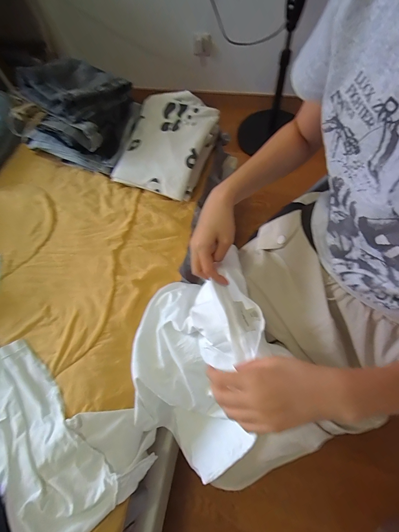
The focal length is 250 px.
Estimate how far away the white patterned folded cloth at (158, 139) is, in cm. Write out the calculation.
Edge pixels: (189, 91), (145, 190)
True size: about 27.6 cm
Size in the image = sqrt((189 - 145)^2 + (190 - 91)^2) = 108 px
Distance from the camera = focal length * true size / size in the image = 250 * 27.6 / 108 = 63.9 cm
